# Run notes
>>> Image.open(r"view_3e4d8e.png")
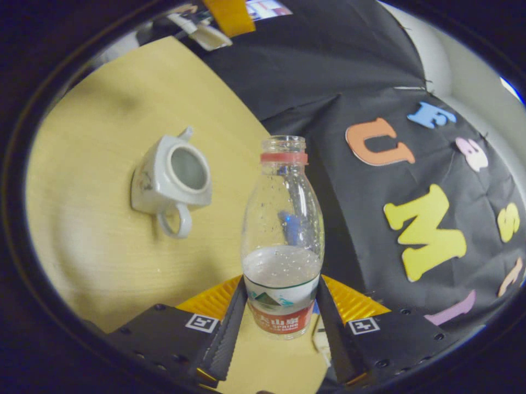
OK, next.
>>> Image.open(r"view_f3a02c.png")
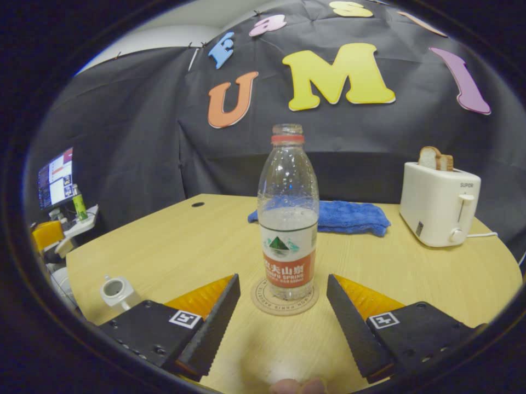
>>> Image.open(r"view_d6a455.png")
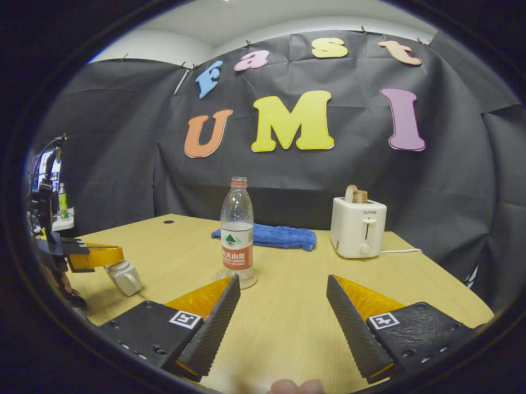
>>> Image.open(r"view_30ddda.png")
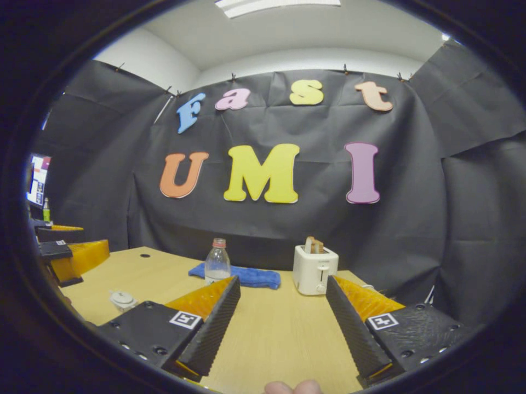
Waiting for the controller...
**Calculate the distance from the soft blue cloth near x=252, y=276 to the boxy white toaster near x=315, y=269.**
26.1 centimeters

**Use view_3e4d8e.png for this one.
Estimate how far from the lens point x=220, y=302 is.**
9.2 centimeters

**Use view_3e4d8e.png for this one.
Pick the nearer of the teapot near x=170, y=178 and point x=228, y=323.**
point x=228, y=323

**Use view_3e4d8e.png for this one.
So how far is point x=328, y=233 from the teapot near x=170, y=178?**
58.3 centimeters

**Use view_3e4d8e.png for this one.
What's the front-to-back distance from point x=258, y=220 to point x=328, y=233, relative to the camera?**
48.2 centimeters

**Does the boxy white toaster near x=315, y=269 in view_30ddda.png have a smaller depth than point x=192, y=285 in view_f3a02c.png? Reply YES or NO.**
NO

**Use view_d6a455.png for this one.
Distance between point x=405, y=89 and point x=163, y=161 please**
144.2 centimeters

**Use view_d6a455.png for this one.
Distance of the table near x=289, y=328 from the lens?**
17.9 centimeters

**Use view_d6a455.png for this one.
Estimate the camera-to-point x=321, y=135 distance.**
60.0 centimeters

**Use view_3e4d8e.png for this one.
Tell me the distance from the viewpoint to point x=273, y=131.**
99.1 centimeters

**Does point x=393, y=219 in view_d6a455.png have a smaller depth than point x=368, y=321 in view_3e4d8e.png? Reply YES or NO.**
NO

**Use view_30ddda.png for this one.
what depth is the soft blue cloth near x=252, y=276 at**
60.7 centimeters

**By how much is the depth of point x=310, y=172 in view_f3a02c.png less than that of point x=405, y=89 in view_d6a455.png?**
25.0 centimeters

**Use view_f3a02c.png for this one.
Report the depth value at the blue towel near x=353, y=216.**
37.6 centimeters

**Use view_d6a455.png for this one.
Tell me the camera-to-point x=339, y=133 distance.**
56.6 centimeters

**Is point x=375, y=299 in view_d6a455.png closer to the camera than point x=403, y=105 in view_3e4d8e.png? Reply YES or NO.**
YES

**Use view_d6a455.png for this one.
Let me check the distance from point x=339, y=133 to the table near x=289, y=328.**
66.4 centimeters

